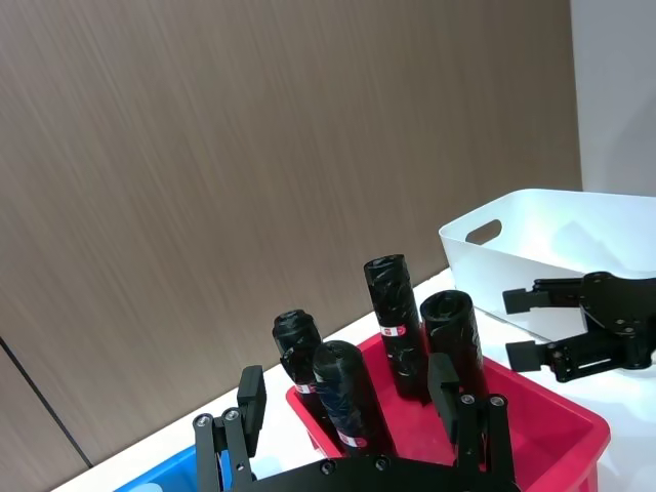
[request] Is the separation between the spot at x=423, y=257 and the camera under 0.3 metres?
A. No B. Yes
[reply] A
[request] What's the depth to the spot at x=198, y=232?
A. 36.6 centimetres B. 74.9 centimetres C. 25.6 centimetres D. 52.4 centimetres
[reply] D
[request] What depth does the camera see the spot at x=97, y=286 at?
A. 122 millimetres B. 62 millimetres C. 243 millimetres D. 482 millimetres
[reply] D
